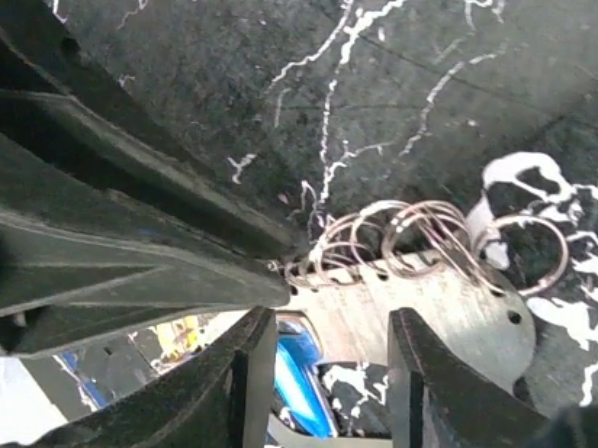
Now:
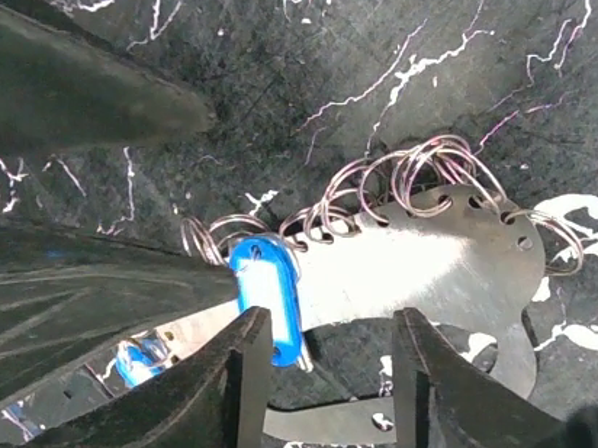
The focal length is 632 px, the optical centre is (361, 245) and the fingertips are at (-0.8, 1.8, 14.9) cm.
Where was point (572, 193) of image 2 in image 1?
[522, 151]
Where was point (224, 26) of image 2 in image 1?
out of view
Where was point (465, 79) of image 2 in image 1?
[409, 30]
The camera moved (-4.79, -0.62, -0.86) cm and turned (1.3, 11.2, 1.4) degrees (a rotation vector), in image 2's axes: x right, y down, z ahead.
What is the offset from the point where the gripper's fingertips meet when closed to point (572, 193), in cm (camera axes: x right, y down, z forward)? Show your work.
In image 1: (522, 151)
Lens distortion: small
Corrected for the turn = (522, 151) rotated by (-1.3, -11.2, -1.4) degrees = (393, 166)
Shift in x = 393 - 572 = -179 px
Pixels from centre = 393 - 361 = 32 px
Depth = (focal length × move right - pixels from centre × move ahead) / shift = (632 × (-4.79) - 32 × (-0.86)) / (-179) = (-3027.28 - (-27.52)) / (-179) = -2999.76 / (-179) = 16.8 cm
Right of the camera = (x - centre x) × depth / focal length = (572 - 361) × 16.8 / 632 = 5.6 cm
Down from the camera = (y - centre y) × depth / focal length = (193 - 245) × 16.8 / 632 = -1.4 cm
Offset = (right, down, depth) - fingertips = (5.6, -1.4, 16.8) - (-0.8, 1.8, 14.9) = (6.4, -3.2, 1.9) cm
If I closed now, would that point be between the fingertips? no
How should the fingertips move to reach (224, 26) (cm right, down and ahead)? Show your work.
In image 1: out of view, so can't triangulate
Depth ≈ 18.9 cm
Right of the camera = (x - centre x) × depth / focal length = (224 - 361) × 18.9 / 632 = -4.1 cm
Down from the camera = (y - centre y) × depth / focal length = (26 - 245) × 18.9 / 632 = -6.5 cm
Offset = (right, down, depth) - fingertips = (-4.1, -6.5, 18.9) - (-0.8, 1.8, 14.9) = (-3.3, -8.3, 4.0) cm
If I closed now, would that point be between the fingertips? no
